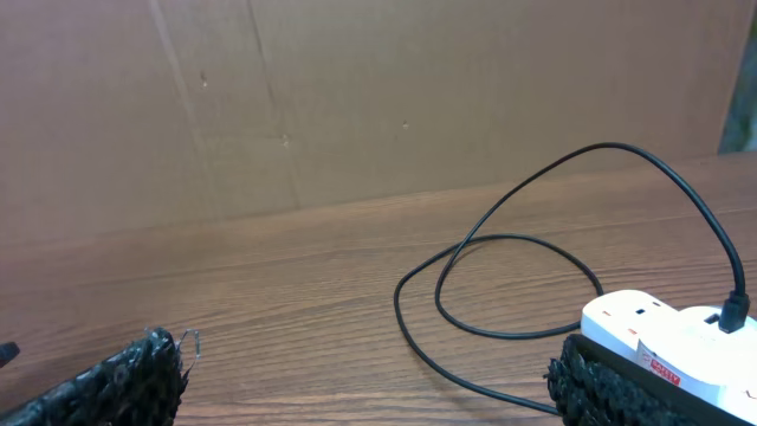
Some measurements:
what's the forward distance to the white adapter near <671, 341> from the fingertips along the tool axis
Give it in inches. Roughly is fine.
Approximately 5 inches.
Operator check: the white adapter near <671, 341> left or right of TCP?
Right, that's it.
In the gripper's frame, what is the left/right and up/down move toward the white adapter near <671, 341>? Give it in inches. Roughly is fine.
Move the gripper 7 inches to the right and 4 inches down.
